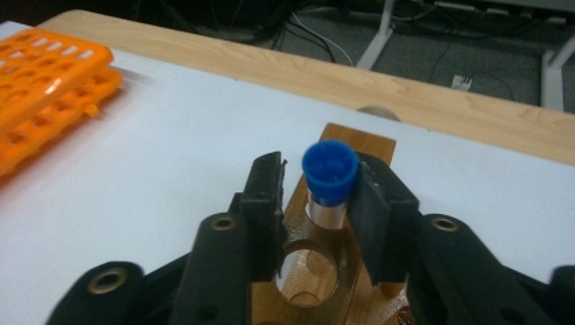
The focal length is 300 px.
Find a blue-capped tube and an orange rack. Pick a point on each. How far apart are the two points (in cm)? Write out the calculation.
Blue-capped tube: pixel (330, 163), depth ≈ 8.9 cm
Orange rack: pixel (58, 79), depth ≈ 25.3 cm
Offset across the image ≈ 22.2 cm
Depth offset = 25.3 − 8.9 = 16.4 cm
Distance = √(offset across the image² + depth offset²) = √(22.2² + 16.4²) = 27.6 cm
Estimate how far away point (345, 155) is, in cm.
8.7
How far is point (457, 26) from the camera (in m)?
1.553
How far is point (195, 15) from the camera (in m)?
1.398
